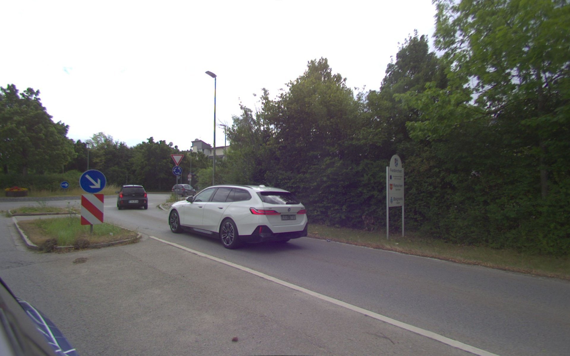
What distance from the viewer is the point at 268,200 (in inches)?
247

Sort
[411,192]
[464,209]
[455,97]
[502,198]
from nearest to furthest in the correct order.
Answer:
[455,97] < [502,198] < [464,209] < [411,192]

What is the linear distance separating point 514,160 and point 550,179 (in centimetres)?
87

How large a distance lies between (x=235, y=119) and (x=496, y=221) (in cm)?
1397

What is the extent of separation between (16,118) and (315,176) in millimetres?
26579

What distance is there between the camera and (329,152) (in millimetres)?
11704

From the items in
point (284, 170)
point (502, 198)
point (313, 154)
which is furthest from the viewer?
point (284, 170)

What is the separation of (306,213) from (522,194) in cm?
567

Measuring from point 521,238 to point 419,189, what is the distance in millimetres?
2963

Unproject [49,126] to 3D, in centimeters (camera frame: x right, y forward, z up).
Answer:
(-2063, 2645, 440)

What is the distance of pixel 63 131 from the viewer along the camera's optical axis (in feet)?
90.5

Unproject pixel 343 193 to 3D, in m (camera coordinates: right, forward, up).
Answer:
(2.31, 10.96, -0.59)

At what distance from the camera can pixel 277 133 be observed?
45.4 feet

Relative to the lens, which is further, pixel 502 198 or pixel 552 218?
pixel 502 198

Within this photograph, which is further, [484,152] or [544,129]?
[484,152]

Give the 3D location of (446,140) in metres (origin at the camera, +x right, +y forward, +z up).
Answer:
(5.20, 9.27, 1.11)

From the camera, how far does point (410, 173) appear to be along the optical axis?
32.3ft

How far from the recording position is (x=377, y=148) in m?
13.2

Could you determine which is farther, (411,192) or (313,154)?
(313,154)

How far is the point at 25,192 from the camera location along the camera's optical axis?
23.5 metres

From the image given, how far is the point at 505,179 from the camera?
314 inches

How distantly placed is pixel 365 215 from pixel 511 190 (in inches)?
176

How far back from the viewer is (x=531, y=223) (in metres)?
7.39
